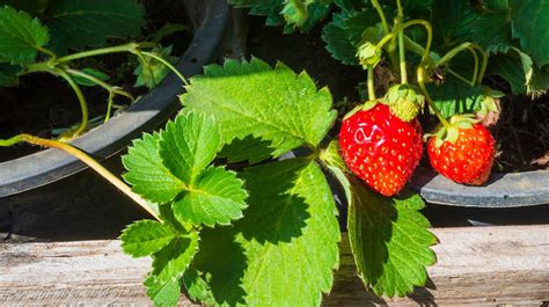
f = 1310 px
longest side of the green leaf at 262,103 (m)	0.06
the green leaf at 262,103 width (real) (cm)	4
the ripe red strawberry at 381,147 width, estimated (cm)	3
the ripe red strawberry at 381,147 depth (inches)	19
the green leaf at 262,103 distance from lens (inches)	20
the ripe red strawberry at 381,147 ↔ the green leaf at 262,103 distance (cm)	5
